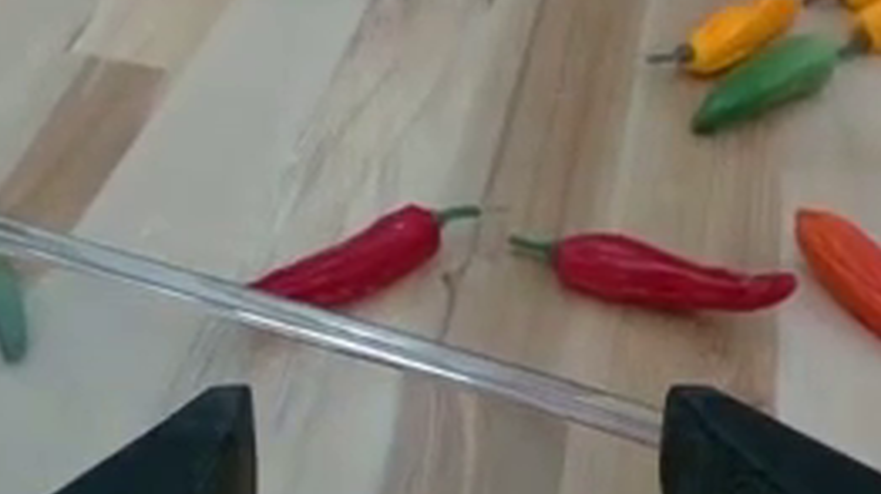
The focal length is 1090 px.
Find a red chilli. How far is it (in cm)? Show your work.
Position in the image: (613, 270)
Edges: (514, 248), (781, 301)
Size in the image = √((781 - 514)² + (301 - 248)²) = 272 px
Physical size ≈ 6.4 cm
Depth = focal length × physical size / size in the image = 1090 × 6.4 / 272 = 25.6 cm
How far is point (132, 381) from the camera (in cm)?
24.5
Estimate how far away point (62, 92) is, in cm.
32.1
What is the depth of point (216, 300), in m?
0.261
